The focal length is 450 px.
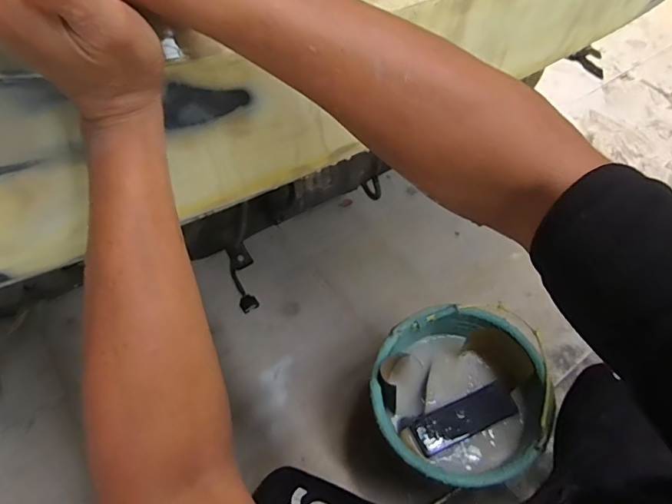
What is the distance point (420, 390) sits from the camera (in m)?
0.806

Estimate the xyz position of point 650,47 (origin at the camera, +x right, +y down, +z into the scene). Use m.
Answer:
(1.261, -0.822, 1.821)

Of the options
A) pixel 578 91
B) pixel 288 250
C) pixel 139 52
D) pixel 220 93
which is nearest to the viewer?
pixel 139 52

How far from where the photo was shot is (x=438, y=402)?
2.614 feet

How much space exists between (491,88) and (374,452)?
0.808m

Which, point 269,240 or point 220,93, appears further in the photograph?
point 269,240

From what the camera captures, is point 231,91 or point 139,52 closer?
point 139,52

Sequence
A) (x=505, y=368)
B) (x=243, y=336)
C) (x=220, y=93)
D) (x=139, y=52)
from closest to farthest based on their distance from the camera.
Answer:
(x=139, y=52)
(x=220, y=93)
(x=505, y=368)
(x=243, y=336)

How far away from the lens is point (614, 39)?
5.876 feet

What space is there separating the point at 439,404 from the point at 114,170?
0.697 metres

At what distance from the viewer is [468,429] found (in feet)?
2.535

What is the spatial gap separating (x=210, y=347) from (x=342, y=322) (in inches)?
31.88

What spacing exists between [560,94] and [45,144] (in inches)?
66.27

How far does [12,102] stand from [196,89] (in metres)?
0.109

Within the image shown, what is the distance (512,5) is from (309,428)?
80.1 centimetres

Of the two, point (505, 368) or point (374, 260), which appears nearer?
point (505, 368)

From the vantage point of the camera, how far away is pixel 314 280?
1.140 m

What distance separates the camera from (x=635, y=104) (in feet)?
5.185

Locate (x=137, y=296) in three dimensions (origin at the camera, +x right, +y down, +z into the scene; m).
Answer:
(-0.111, 0.025, 0.253)

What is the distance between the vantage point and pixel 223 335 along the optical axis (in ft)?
3.416

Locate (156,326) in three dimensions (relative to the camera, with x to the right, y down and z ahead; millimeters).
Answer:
(-102, 42, 259)

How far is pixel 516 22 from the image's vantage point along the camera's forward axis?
0.442m

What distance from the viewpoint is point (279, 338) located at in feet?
3.473
